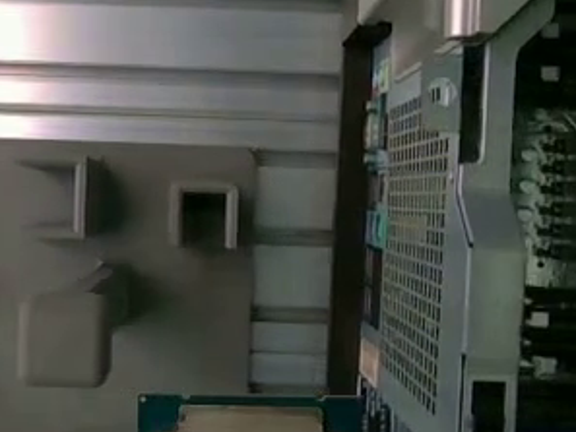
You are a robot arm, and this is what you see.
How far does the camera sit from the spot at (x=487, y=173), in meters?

About 0.245m.

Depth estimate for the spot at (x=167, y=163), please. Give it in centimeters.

About 38.4cm.

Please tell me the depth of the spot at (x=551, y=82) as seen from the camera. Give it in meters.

About 0.380m.

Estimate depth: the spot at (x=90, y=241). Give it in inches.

About 14.9in.

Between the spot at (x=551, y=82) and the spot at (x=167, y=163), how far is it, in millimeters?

About 189mm.

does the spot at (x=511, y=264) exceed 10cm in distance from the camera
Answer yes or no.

Yes.

